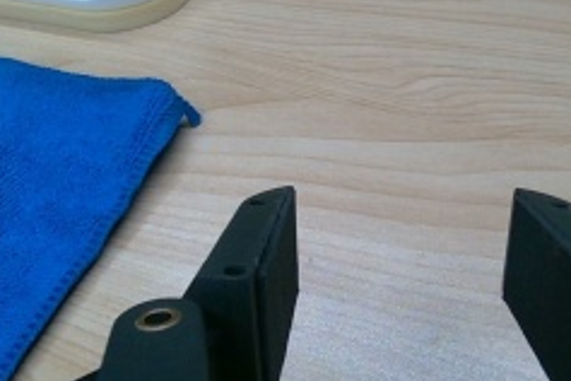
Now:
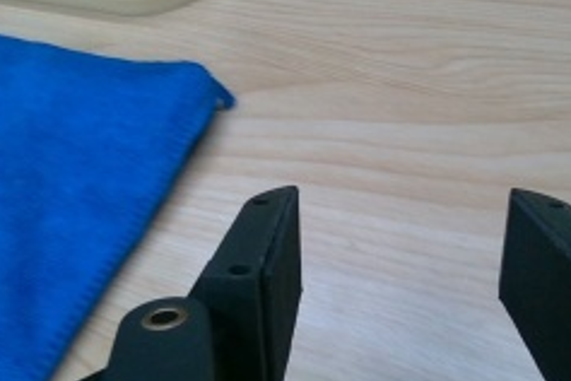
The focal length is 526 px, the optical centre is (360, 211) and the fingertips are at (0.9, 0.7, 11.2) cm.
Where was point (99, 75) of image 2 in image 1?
[64, 91]
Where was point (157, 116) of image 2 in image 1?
[121, 133]
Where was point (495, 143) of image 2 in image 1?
[455, 161]
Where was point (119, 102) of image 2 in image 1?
[82, 118]
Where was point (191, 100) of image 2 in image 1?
[155, 116]
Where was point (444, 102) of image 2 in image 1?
[407, 120]
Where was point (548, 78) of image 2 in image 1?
[510, 97]
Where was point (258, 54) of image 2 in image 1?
[225, 71]
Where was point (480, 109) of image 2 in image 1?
[443, 127]
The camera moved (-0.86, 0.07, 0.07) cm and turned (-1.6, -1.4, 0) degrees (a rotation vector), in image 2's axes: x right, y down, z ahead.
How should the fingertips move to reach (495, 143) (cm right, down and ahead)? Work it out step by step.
Match in image 1: (455, 161)
Lens distortion: small
Without the rotation = (455, 161) rotated by (1.6, 1.4, 0) degrees = (469, 146)
Shift in x = 469 − 495 = -26 px
Pixels from centre = 469 − 360 = 109 px
Depth = (focal length × move right − pixels from centre × move ahead) ÷ shift = (526 × (-0.86) − 109 × 0.07) ÷ (-26) = (-452.36 − 7.63) ÷ (-26) = -459.99 ÷ (-26) = 17.7 cm
Right of the camera = (x − centre x) × depth ÷ focal length = (495 − 360) × 17.7 ÷ 526 = 4.5 cm
Down from the camera = (y − centre y) × depth ÷ focal length = (143 − 211) × 17.7 ÷ 526 = -2.3 cm
Offset = (right, down, depth) − fingertips = (4.5, -2.3, 17.7) − (0.9, 0.7, 11.2) = (3.6, -3.0, 6.5) cm
Between the fingers? no
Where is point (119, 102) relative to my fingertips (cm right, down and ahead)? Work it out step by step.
Match in image 1: (82, 118)
Lens distortion: small
Without the rotation = (82, 118) rotated by (1.6, 1.4, 0) degrees = (97, 104)
Shift in x = 97 − 119 = -22 px
Pixels from centre = 97 − 360 = -263 px
Depth = (focal length × move right − pixels from centre × move ahead) ÷ shift = (526 × (-0.86) − (-263) × 0.07) ÷ (-22) = (-452.36 − (-18.41)) ÷ (-22) = -433.95 ÷ (-22) = 19.7 cm
Right of the camera = (x − centre x) × depth ÷ focal length = (119 − 360) × 19.7 ÷ 526 = -9.0 cm
Down from the camera = (y − centre y) × depth ÷ focal length = (102 − 211) × 19.7 ÷ 526 = -4.1 cm
Offset = (right, down, depth) − fingertips = (-9.0, -4.1, 19.7) − (0.9, 0.7, 11.2) = (-9.9, -4.8, 8.5) cm
Between the fingers? no
